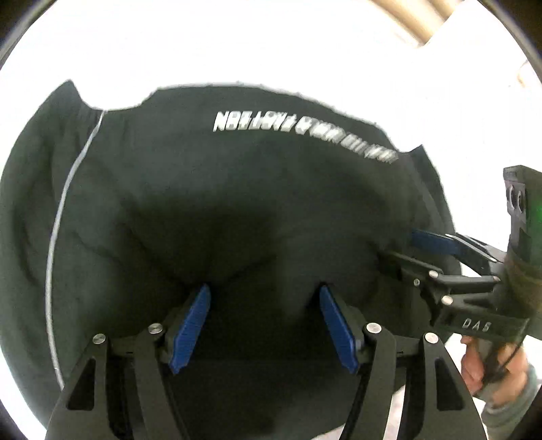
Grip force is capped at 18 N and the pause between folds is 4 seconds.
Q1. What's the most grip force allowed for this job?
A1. 18 N

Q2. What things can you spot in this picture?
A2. Dark fabric, black gripper parts, a hand, white surface

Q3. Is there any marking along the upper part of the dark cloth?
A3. Yes, there is a line of white lettering along it.

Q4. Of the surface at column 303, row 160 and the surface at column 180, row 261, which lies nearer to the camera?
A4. Looks like the surface at column 180, row 261.

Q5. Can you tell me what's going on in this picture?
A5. A wide-angle view shows a dark piece of fabric with white lettering lying on a white surface, with black and blue gripper fingers in front and a person's hand at the right.

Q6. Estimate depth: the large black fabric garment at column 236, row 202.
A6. It's about 13.0 centimetres away.

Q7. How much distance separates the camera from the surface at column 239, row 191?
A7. About 13.1 centimetres from the camera.

